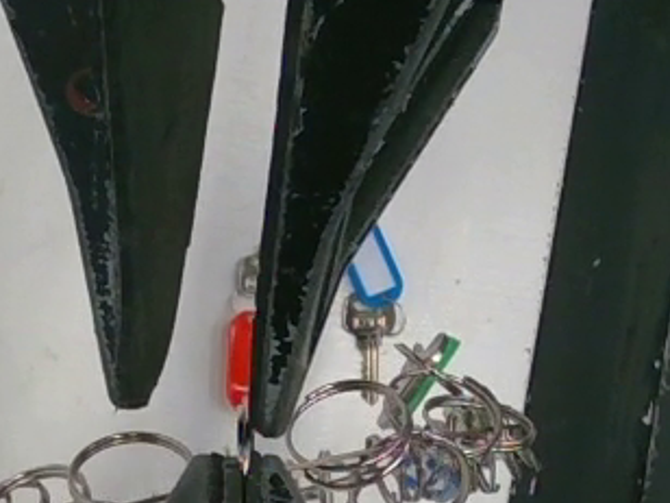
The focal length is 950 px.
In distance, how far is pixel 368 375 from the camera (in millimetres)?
448

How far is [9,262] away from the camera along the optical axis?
1.493ft

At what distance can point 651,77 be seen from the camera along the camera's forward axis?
1.601 feet

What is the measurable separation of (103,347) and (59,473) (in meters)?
0.320

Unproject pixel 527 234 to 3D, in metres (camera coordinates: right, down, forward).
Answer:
(0.092, -0.007, 0.470)

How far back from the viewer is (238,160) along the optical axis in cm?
47.1

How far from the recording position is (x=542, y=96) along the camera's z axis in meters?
0.484

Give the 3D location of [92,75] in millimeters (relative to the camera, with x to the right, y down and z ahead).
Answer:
(-28, -20, 111)

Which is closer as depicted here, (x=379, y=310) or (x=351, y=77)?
(x=351, y=77)

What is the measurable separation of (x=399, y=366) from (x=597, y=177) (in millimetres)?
134

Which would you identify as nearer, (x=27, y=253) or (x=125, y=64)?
(x=125, y=64)

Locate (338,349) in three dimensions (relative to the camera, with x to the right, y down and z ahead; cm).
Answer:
(0.1, 4.8, 45.6)

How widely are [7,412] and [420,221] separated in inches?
8.70

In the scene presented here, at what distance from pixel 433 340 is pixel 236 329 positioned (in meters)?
0.095

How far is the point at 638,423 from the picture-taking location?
1.491 ft

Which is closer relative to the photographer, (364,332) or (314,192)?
(314,192)

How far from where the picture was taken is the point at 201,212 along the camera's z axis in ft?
1.524

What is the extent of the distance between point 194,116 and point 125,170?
0.090ft

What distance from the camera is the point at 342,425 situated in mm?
447

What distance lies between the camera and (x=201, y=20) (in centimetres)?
14.0

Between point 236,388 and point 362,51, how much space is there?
0.348m
